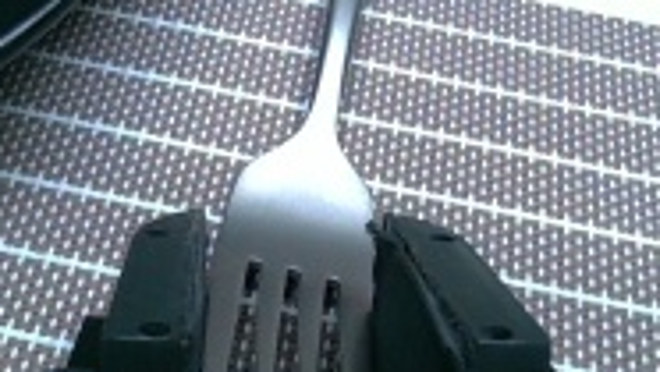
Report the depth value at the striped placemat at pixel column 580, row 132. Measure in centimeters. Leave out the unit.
14.3

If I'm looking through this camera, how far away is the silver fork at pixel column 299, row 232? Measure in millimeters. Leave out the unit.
100

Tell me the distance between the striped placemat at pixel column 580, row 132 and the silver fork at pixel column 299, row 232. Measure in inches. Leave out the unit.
2.6

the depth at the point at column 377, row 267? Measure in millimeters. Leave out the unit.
96

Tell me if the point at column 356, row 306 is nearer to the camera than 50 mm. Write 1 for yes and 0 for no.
0

